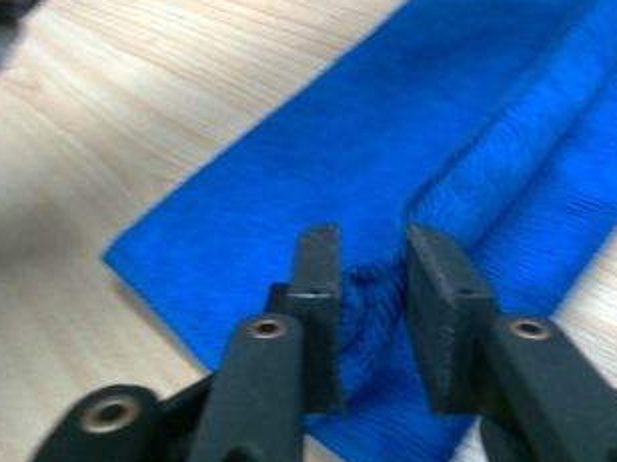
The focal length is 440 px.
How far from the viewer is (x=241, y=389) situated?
56 mm

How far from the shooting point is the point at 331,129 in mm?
200

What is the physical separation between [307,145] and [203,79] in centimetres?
9.6

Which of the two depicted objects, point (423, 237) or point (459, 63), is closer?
point (423, 237)

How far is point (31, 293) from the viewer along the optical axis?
18.8cm

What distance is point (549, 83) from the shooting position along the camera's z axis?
0.165 m

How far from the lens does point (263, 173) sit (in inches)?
7.57

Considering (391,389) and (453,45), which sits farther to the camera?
(453,45)

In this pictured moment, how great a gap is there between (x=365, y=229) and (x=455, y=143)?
55mm

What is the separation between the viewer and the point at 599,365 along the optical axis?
0.406 ft

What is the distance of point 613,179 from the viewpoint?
0.513ft

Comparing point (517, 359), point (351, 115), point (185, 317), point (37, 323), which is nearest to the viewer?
point (517, 359)

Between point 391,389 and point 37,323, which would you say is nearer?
point 391,389

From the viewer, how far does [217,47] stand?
10.69 inches

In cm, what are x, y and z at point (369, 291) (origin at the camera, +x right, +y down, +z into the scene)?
(1.4, 1.4, 9.9)

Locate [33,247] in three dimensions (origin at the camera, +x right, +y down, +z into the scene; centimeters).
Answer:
(-12.4, 0.7, 20.3)

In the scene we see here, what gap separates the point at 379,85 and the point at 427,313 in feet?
0.510

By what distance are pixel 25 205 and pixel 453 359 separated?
224 millimetres

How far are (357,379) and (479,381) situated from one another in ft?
0.114

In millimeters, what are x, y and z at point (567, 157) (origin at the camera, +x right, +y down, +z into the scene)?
(103, -29, 166)

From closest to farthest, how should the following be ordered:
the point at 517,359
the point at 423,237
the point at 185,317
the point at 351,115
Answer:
the point at 517,359, the point at 423,237, the point at 185,317, the point at 351,115

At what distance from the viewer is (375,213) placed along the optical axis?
0.167 m

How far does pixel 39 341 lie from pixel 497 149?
18.7 cm
